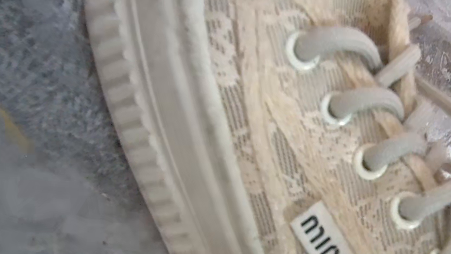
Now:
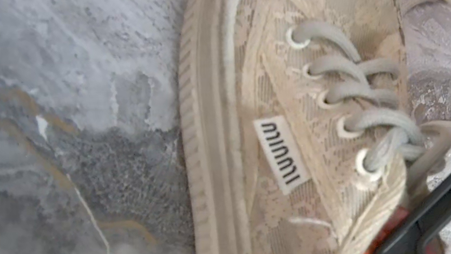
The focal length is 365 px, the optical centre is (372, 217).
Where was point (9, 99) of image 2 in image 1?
out of view
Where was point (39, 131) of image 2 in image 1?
out of view
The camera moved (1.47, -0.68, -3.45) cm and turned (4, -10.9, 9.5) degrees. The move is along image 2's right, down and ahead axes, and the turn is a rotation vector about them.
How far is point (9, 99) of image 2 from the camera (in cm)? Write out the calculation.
Same point in image 1: out of view, so can't triangulate
Depth ≈ 12.0 cm
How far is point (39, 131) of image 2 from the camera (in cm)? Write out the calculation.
Same point in image 1: out of view, so can't triangulate
Depth ≈ 12.4 cm
